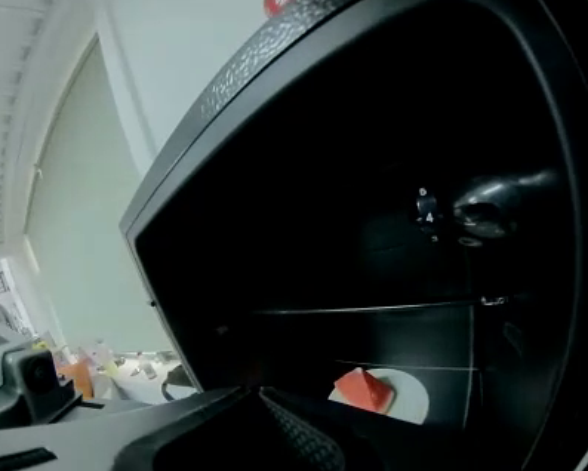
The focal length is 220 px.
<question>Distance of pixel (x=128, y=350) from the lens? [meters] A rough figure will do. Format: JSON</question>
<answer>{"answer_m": 1.29}</answer>
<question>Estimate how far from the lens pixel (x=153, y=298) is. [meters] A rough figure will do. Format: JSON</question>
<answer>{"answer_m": 0.24}</answer>
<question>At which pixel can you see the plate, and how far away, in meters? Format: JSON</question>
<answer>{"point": [411, 400], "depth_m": 0.26}</answer>
